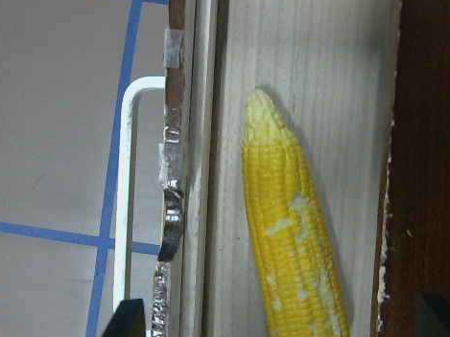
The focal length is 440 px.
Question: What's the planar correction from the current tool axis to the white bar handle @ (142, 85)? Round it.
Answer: 8cm left / 8cm up

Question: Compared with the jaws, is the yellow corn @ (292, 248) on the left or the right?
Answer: right

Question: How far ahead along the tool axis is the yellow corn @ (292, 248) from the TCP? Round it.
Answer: about 11cm

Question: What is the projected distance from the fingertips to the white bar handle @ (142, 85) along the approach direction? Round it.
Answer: about 15cm

